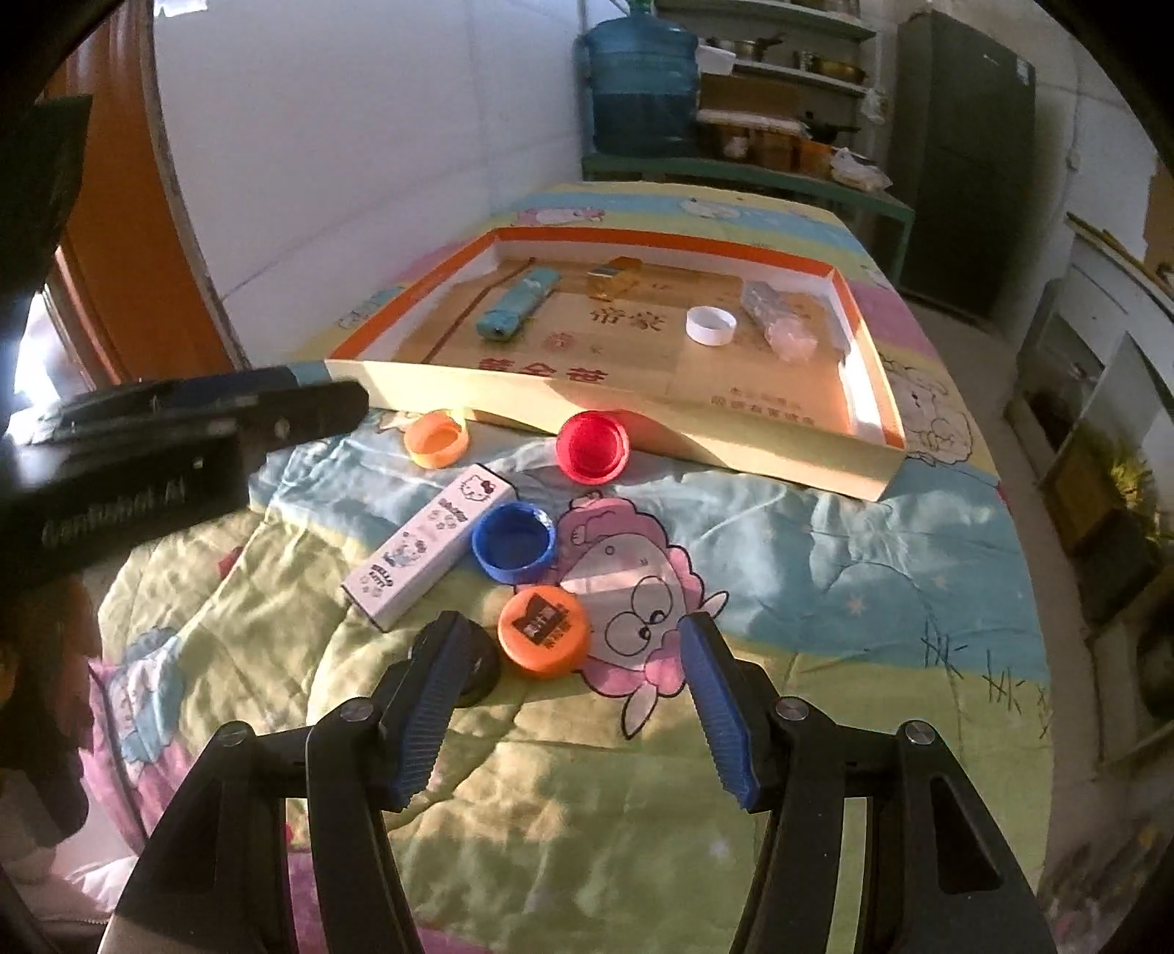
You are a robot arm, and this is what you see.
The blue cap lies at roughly 17.3 centimetres from the camera.
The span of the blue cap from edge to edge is 3.1 centimetres.
